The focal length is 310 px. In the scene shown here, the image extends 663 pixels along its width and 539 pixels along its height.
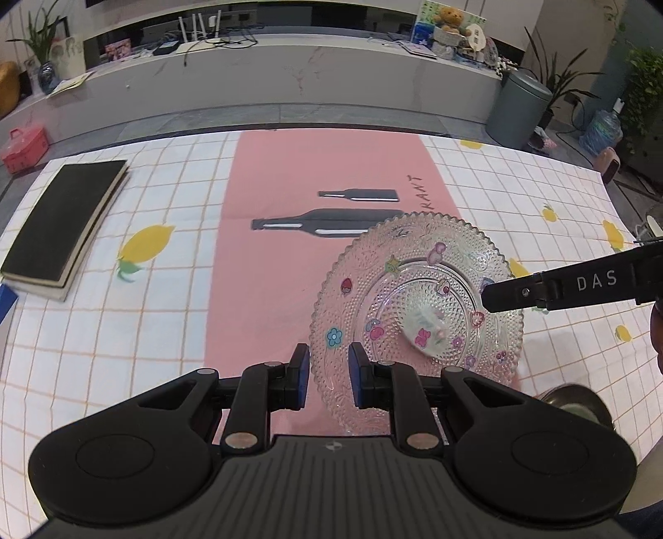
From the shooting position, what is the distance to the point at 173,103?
3.814 feet

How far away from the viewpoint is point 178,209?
33.7 centimetres

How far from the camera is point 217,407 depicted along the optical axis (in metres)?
0.088

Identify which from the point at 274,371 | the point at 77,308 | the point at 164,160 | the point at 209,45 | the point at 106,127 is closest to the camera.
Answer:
the point at 274,371

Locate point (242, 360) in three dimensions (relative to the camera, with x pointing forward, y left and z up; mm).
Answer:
(252, 78, -72)

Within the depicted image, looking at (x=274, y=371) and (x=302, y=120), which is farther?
(x=302, y=120)

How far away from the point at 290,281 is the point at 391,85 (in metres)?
1.378

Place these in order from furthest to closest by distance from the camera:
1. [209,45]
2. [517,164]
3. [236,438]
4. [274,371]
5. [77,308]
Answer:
[209,45]
[517,164]
[77,308]
[274,371]
[236,438]

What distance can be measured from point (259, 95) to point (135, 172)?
1.108 meters

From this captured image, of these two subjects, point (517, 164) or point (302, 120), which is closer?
point (517, 164)

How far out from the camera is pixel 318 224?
0.343 metres

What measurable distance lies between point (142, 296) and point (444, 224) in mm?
282

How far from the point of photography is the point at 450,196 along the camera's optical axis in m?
0.402

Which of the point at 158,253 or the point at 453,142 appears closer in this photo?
the point at 158,253

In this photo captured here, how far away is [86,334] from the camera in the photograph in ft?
0.782

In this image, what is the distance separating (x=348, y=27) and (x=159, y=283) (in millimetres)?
1671

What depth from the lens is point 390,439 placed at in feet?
0.201

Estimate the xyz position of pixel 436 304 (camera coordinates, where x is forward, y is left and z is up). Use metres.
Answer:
(0.186, -0.065, -0.017)

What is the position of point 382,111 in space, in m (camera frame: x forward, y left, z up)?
(1.351, -0.242, 0.810)

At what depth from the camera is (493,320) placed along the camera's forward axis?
183mm

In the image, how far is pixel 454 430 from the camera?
0.252 feet

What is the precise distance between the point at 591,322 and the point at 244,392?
0.449 metres

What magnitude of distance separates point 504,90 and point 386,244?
1629mm
